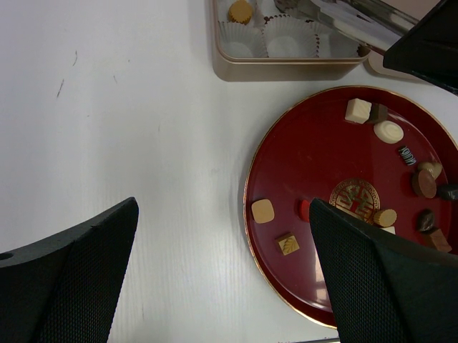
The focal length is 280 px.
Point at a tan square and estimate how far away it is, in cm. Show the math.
Pixel: (261, 209)
Endpoints: (260, 200), (265, 222)
Size in pixels = sqrt((265 - 260)**2 + (222 - 200)**2) = 23 px
Actual size ~ 2.7 cm
Distance from the camera = focal length * actual size / size in pixels = 280 * 2.7 / 23 = 32.9 cm
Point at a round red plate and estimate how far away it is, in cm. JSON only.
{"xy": [312, 150], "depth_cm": 36.0}
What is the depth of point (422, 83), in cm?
38.8
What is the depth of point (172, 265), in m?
0.34
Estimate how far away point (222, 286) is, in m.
0.34
